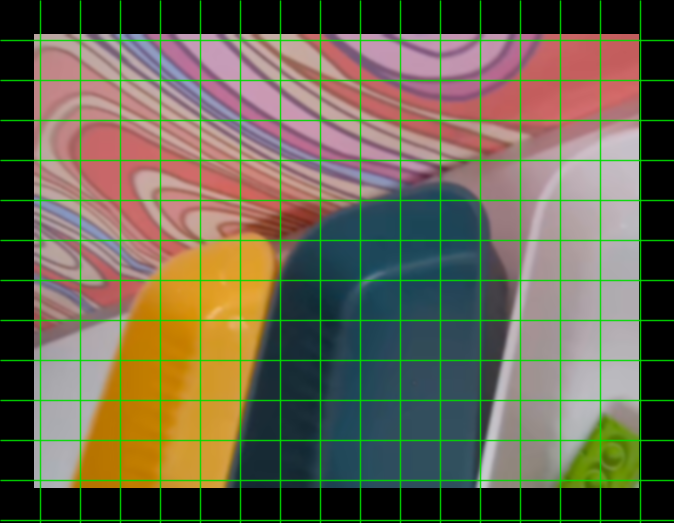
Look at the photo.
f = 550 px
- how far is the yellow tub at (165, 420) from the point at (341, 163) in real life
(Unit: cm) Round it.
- approximately 26 cm
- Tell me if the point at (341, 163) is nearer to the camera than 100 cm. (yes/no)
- yes
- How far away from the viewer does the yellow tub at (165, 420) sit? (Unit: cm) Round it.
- approximately 50 cm
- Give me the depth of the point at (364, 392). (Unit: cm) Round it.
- approximately 39 cm
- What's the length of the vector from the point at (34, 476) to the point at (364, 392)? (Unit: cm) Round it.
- approximately 41 cm
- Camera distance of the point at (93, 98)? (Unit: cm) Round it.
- approximately 50 cm
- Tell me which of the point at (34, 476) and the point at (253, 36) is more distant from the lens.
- the point at (34, 476)
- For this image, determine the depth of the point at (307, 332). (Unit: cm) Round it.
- approximately 41 cm
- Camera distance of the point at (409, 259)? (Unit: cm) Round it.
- approximately 42 cm
